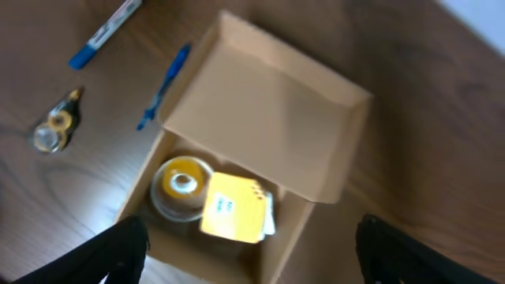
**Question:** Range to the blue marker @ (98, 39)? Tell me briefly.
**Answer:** The depth of the blue marker @ (98, 39) is 34.9 centimetres.

